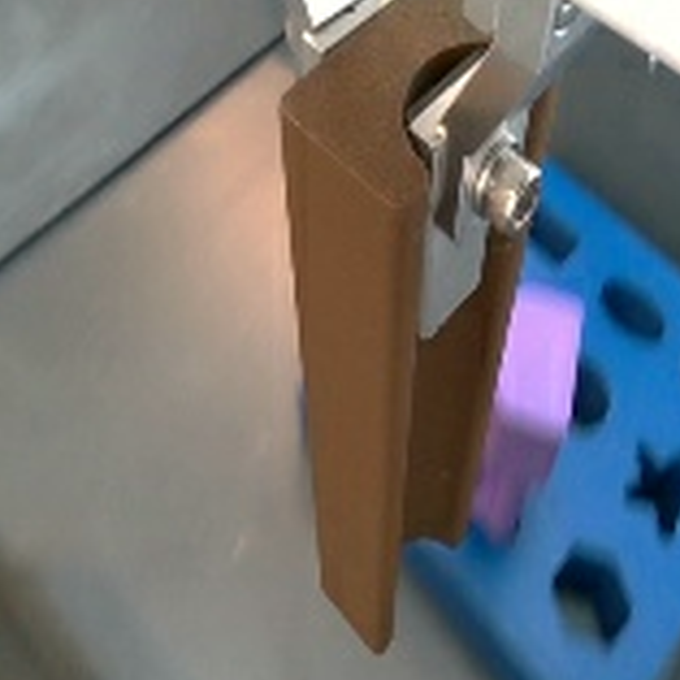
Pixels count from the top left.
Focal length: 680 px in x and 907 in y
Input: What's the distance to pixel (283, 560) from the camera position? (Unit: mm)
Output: 415 millimeters.
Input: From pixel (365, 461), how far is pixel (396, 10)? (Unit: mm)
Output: 72 millimeters.
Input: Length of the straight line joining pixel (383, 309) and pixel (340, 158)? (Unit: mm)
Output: 22 millimeters.
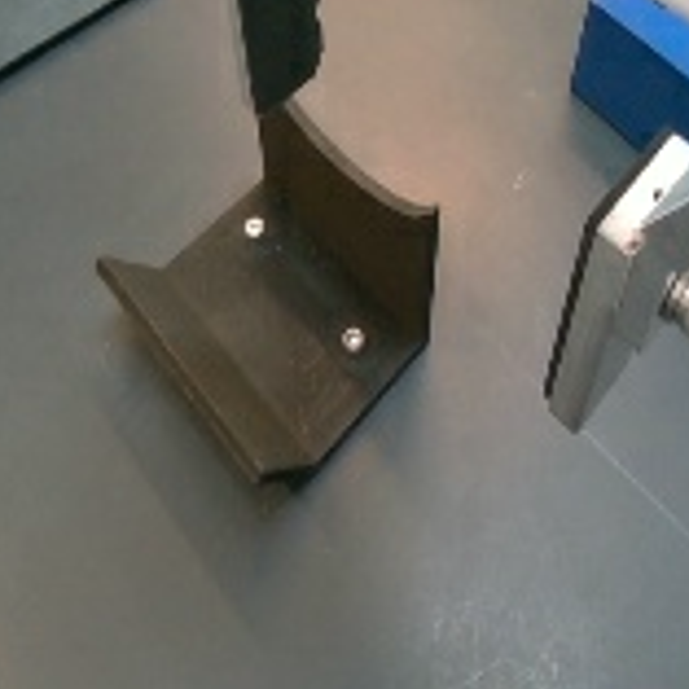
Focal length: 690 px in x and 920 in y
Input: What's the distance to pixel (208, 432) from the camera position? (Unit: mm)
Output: 328 millimeters.
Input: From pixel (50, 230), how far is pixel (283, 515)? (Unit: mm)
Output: 187 millimeters.
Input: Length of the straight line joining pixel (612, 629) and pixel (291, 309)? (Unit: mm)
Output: 185 millimeters.
